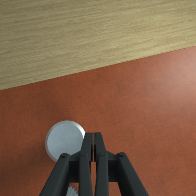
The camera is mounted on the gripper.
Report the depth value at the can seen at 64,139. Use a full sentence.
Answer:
Along the camera's viewing axis, the can seen at 64,139 is 0.163 meters out.
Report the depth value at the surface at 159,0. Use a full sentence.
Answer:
Along the camera's viewing axis, the surface at 159,0 is 1.396 meters out.
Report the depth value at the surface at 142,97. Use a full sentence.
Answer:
Along the camera's viewing axis, the surface at 142,97 is 0.333 meters out.
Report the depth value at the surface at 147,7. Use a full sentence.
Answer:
Along the camera's viewing axis, the surface at 147,7 is 1.358 meters out.
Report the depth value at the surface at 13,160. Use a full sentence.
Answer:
Along the camera's viewing axis, the surface at 13,160 is 0.268 meters out.
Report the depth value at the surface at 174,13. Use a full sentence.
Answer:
Along the camera's viewing axis, the surface at 174,13 is 1.364 meters out.
